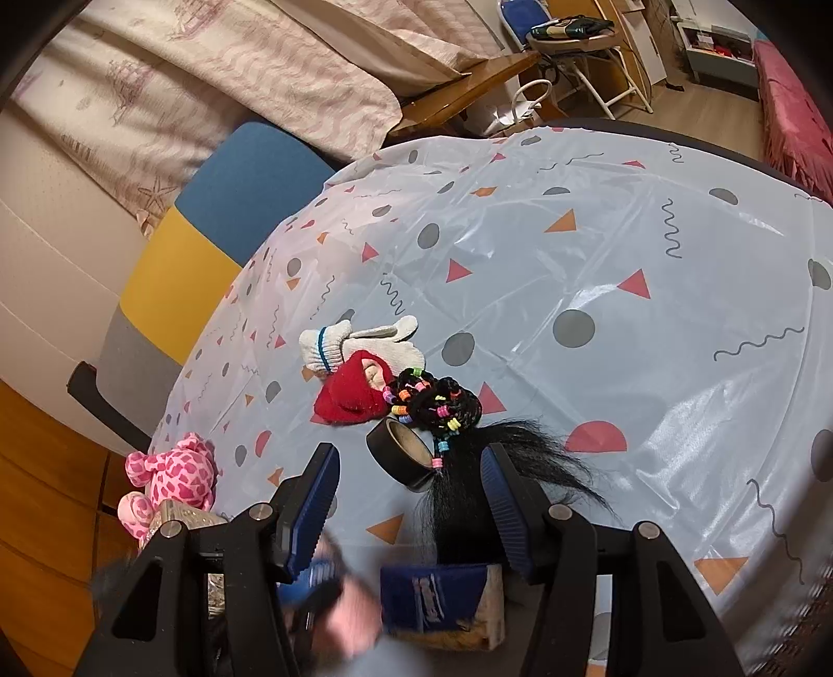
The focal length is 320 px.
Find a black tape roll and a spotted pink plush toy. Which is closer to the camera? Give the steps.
Black tape roll: pixel (399, 453), depth ≈ 19.1 cm
Spotted pink plush toy: pixel (175, 477), depth ≈ 32.4 cm
Depths: 19.1 < 32.4
Closer to the camera: black tape roll
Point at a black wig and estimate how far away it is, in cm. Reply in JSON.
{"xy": [460, 486], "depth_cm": 17.9}
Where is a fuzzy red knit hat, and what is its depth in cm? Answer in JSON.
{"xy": [349, 393], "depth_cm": 25.8}
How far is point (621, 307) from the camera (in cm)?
18.3
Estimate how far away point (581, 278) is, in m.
0.213
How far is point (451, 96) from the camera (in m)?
0.607
